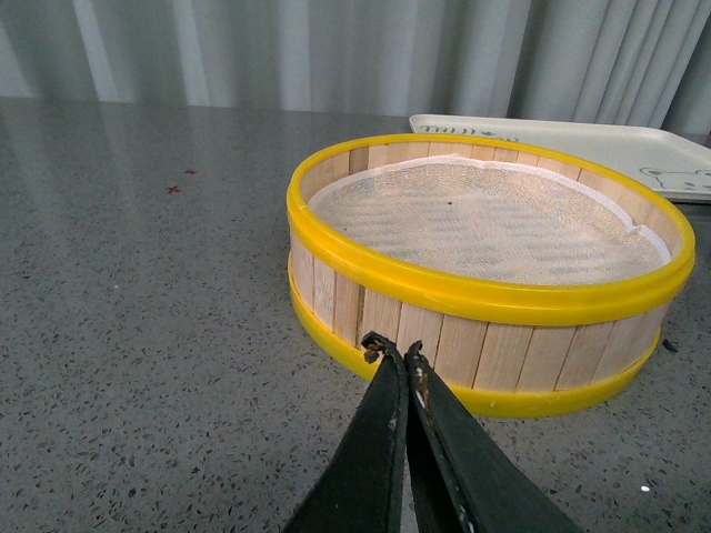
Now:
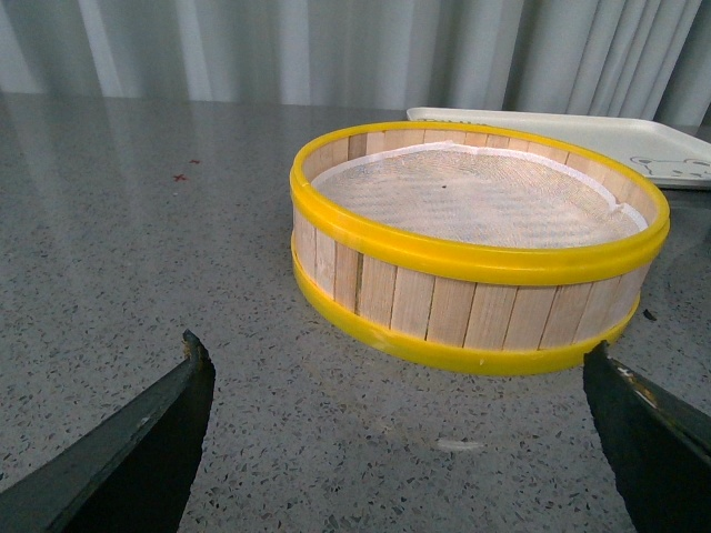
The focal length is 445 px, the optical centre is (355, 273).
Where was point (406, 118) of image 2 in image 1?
[408, 126]
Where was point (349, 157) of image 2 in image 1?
[350, 171]
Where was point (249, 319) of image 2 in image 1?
[242, 350]
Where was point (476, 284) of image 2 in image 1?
[488, 324]
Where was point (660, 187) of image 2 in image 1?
[674, 202]
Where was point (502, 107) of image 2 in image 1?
[508, 112]
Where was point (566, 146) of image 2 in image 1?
[577, 161]
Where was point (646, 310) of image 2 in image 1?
[665, 340]
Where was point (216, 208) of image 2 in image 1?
[210, 223]
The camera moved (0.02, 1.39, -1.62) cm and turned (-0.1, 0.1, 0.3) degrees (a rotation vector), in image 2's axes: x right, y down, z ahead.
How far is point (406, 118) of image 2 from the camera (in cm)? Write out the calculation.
In image 1: (408, 126)
Lens distortion: small
Without the rotation = (408, 126) rotated by (0.1, -0.1, -0.3) degrees = (406, 125)
Parallax in y = 125 - 118 = 7 px, too small to triangulate
Depth by eye ≈ 67.1 cm
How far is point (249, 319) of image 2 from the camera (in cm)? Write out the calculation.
In image 1: (242, 350)
Lens distortion: small
Without the rotation = (242, 350) rotated by (0.1, -0.1, -0.3) degrees = (242, 350)
Parallax in y = 350 - 319 = 31 px
Pixels from centre = 350 - 273 = 77 px
Depth = (focal length × move down - pixels from centre × move ahead) / parallax = (445 × 1.39 - 77 × (-1.62)) / 31 = (618.55 - (-124.74)) / 31 = 743.29 / 31 = 24.0 cm
